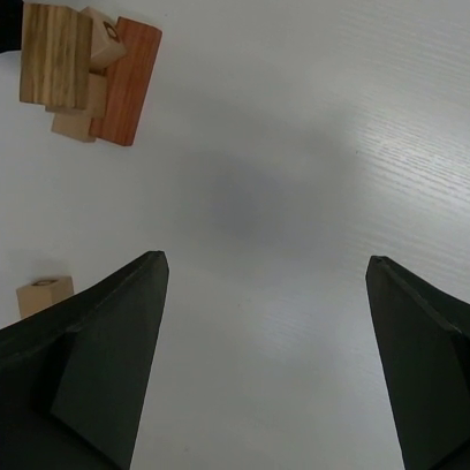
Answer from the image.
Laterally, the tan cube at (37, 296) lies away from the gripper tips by 17.6 centimeters to the left.
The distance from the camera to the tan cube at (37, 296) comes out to 34.4 centimeters.
